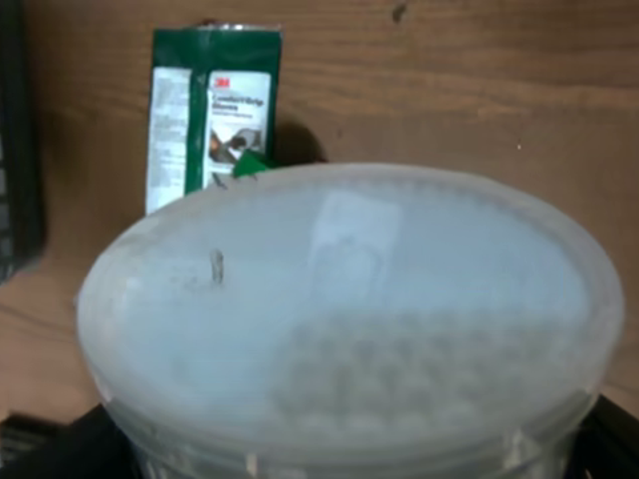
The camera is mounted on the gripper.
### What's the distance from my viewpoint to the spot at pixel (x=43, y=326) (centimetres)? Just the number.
55.4

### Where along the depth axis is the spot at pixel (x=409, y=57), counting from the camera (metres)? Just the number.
0.363

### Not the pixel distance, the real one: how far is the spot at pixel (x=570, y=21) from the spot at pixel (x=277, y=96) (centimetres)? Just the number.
25.1

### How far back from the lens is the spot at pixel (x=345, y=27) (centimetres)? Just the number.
37.8

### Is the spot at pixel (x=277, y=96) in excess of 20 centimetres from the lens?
Yes

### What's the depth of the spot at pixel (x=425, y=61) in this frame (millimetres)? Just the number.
359

